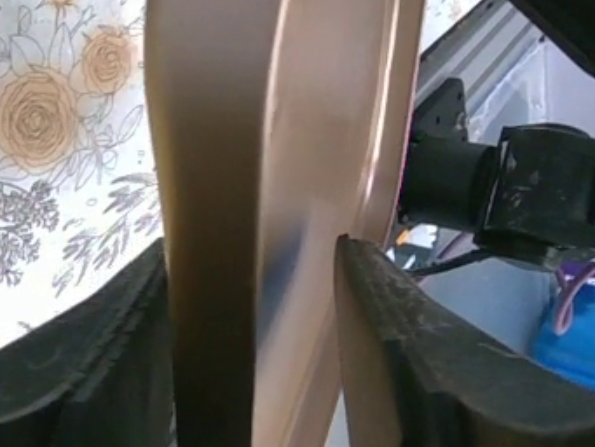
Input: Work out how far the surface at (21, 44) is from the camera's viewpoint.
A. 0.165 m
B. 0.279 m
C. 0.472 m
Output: B
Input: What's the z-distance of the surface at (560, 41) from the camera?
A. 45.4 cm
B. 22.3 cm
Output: B
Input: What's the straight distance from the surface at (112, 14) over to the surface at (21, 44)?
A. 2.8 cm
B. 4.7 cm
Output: B
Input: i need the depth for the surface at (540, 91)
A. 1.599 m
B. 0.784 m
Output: B
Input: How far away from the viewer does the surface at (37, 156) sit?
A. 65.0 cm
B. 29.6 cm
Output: B
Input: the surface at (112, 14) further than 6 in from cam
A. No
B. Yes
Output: B
